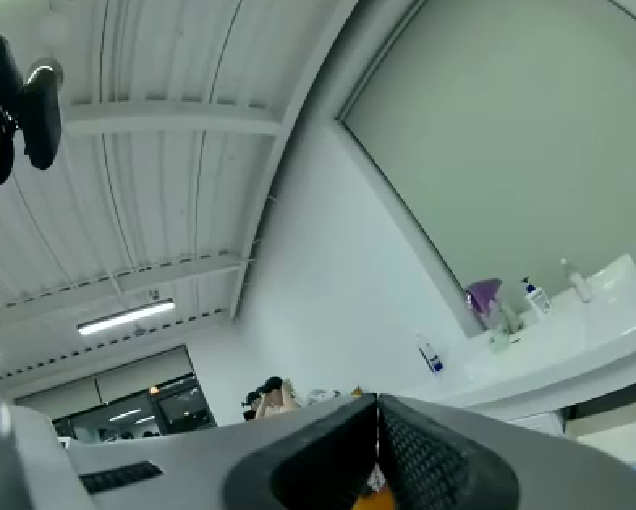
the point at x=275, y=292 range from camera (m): 2.9
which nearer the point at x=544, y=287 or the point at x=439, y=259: point at x=544, y=287
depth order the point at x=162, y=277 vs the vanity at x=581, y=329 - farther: point at x=162, y=277
